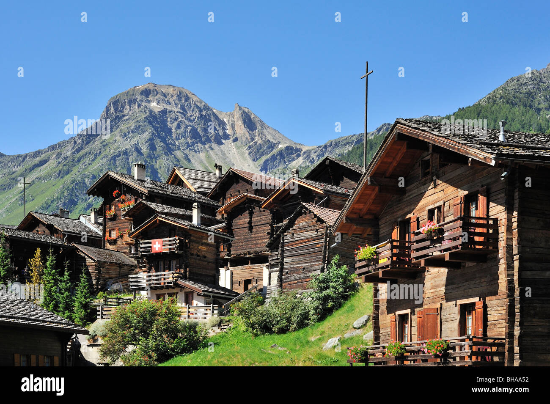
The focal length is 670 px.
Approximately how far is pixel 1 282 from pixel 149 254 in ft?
42.2

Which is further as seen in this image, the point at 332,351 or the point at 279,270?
the point at 279,270

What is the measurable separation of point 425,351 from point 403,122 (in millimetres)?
8348

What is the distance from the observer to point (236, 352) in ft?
119

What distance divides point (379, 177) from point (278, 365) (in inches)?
410

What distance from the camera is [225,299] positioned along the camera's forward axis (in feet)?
171

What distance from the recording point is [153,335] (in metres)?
40.2

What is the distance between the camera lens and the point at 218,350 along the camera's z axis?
126 ft

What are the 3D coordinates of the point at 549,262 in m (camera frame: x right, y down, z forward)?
(8.83, 1.96, 21.53)

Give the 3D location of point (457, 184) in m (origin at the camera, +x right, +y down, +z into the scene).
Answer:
(6.64, -0.64, 24.30)

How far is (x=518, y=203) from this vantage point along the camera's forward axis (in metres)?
21.4

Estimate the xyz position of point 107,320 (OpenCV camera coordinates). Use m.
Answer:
(-11.24, 7.97, 44.91)

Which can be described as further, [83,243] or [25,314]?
[83,243]

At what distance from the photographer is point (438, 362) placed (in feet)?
69.0

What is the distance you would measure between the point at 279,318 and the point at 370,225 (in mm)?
13329

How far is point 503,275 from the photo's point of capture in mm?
21391

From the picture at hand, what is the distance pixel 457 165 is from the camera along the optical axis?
80.4ft

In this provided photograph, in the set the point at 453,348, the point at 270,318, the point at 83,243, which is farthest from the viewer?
the point at 83,243

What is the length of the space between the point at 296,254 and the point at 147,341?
12286mm

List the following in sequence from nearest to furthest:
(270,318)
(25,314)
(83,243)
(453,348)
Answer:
(453,348), (25,314), (270,318), (83,243)

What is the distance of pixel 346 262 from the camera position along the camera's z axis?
44.1 m

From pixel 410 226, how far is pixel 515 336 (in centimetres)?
776

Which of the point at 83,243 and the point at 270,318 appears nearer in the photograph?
the point at 270,318
